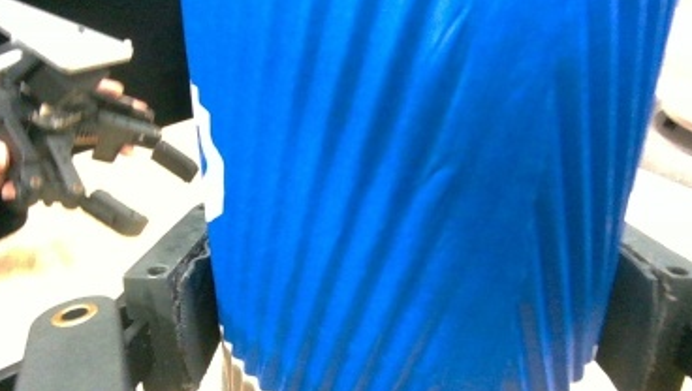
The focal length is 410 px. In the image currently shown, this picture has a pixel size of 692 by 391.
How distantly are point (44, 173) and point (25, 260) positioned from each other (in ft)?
0.53

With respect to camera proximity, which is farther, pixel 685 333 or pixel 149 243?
pixel 149 243

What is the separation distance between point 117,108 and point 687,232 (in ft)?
1.72

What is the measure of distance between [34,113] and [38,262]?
16.7cm

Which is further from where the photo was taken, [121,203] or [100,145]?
[100,145]

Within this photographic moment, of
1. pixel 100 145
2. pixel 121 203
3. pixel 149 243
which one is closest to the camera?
pixel 121 203

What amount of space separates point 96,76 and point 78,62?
1.9 cm

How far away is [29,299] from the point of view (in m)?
0.34

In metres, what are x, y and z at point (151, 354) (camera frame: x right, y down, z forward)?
(-0.032, 0.026, 0.069)

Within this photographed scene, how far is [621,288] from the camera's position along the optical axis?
7.1 centimetres

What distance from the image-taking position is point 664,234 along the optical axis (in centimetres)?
37.6

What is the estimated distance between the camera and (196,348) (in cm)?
7.3

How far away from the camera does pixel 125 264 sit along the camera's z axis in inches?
14.57

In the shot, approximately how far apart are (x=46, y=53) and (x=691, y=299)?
1.071 feet

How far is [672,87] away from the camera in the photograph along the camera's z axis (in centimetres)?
123.1

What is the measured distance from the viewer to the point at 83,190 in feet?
0.91

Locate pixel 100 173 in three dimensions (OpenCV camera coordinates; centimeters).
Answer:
(-29.2, -2.6, 49.3)

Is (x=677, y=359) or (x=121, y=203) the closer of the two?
(x=677, y=359)

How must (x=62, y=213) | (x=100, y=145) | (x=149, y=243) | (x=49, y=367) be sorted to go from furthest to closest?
(x=62, y=213), (x=149, y=243), (x=100, y=145), (x=49, y=367)

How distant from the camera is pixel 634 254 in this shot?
0.226 ft

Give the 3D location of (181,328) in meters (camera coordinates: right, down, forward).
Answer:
(-0.027, 0.022, 0.069)

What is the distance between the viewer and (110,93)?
1.089 feet

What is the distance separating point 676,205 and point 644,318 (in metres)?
0.45
